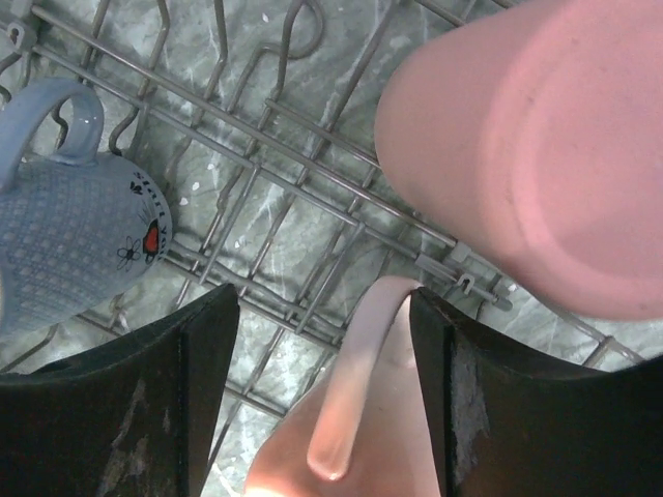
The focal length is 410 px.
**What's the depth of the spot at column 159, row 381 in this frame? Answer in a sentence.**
The spot at column 159, row 381 has a depth from the camera of 79 mm.

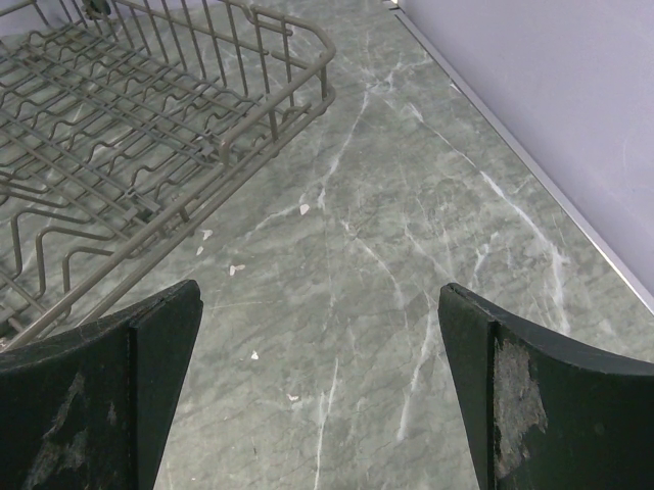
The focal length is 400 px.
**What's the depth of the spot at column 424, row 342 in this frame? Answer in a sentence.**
The spot at column 424, row 342 has a depth from the camera of 256 mm.

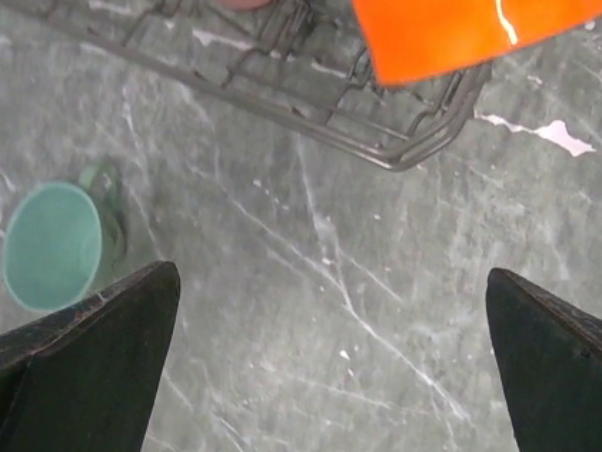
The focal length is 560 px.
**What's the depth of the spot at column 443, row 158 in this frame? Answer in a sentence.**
The spot at column 443, row 158 has a depth from the camera of 392 mm.

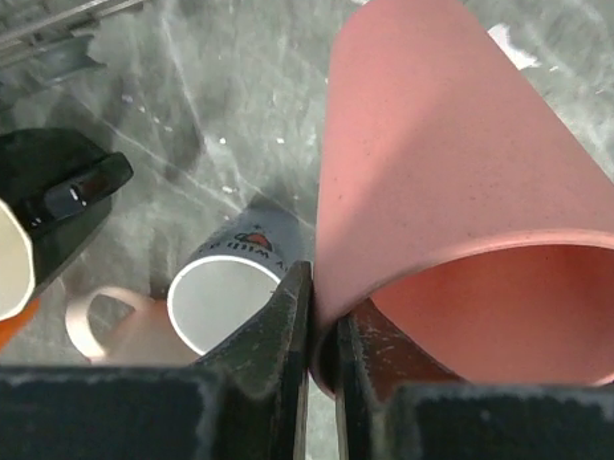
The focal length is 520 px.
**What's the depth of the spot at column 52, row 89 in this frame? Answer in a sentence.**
The spot at column 52, row 89 has a depth from the camera of 326 mm.

